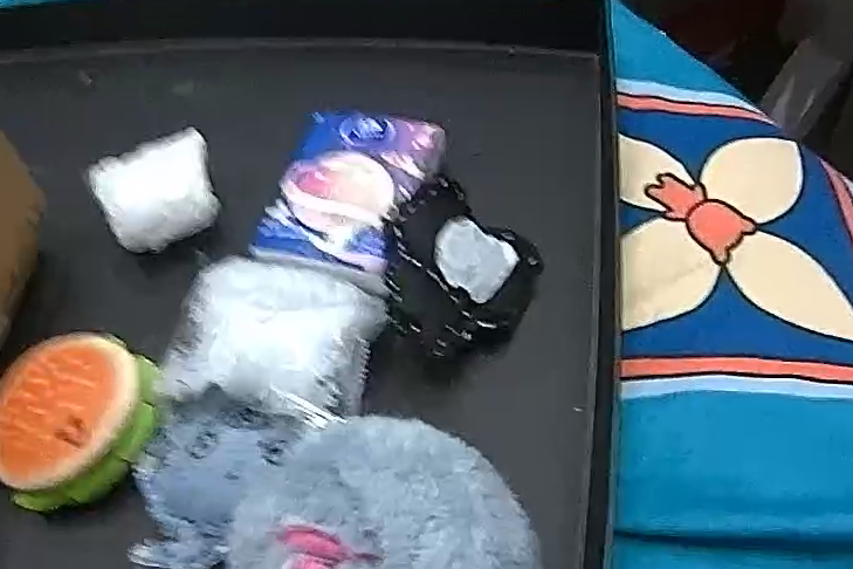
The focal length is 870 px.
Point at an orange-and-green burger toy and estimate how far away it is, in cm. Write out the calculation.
Pixel: (75, 420)
Opposite edges: (13, 502), (121, 340)
Size in the image = √((121 - 13)² + (502 - 340)²) = 195 px
Real size ≈ 6.4 cm
Distance = focal length · real size / size in the image = 870 · 6.4 / 195 = 28.6 cm
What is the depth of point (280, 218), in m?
0.308
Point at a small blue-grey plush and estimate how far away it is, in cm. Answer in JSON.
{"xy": [203, 480], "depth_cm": 26.4}
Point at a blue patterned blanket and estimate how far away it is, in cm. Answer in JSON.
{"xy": [840, 495], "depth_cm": 25.2}
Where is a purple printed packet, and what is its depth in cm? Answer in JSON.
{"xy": [355, 186], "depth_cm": 31.0}
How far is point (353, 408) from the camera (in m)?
0.268
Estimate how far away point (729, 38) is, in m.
0.585
